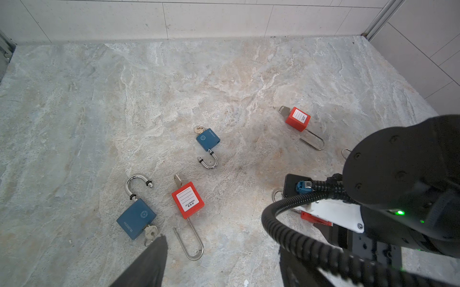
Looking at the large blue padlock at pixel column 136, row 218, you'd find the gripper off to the right in this shot.
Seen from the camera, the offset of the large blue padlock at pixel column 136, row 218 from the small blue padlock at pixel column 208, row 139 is 0.104 metres to the left, 0.120 metres down and 0.079 metres back.
